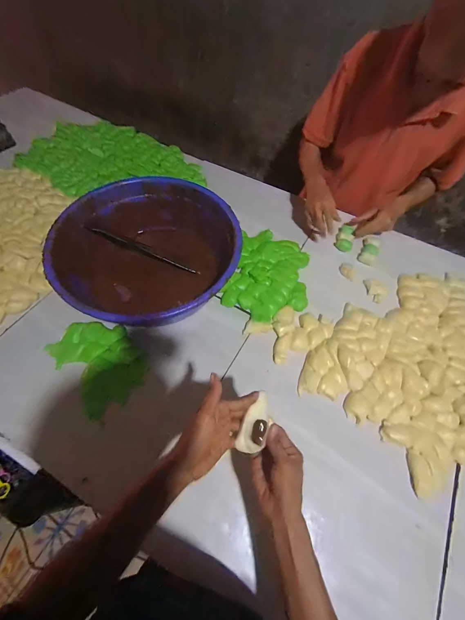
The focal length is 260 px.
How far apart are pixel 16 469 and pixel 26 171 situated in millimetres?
903

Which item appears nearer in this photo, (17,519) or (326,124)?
(17,519)

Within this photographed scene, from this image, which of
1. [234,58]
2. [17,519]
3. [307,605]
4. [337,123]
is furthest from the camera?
[234,58]

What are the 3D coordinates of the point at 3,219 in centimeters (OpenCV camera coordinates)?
(-66.8, -26.4, 75.8)

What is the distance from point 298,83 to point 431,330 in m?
1.074

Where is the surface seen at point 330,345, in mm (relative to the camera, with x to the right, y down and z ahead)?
(230, 83, 611)

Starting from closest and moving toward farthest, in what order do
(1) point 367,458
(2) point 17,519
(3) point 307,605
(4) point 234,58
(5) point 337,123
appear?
1. (3) point 307,605
2. (1) point 367,458
3. (2) point 17,519
4. (5) point 337,123
5. (4) point 234,58

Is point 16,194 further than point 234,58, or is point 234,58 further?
point 234,58

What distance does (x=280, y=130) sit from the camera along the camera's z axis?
1174mm

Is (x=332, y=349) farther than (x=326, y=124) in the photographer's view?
No

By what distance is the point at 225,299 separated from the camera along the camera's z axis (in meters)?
0.682

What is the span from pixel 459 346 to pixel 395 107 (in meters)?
0.608

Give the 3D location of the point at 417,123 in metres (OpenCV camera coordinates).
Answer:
(0.472, -0.475, 0.662)

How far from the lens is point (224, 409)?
364 mm

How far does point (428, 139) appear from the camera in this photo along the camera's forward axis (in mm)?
682

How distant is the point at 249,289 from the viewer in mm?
694

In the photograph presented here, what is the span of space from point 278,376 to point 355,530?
0.302 m

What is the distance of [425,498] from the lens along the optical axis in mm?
486

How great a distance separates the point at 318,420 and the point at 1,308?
798mm

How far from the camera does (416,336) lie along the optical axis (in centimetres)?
63.1

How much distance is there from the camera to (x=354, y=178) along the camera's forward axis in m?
0.826

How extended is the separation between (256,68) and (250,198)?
71.5cm

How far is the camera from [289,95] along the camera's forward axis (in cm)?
108.4
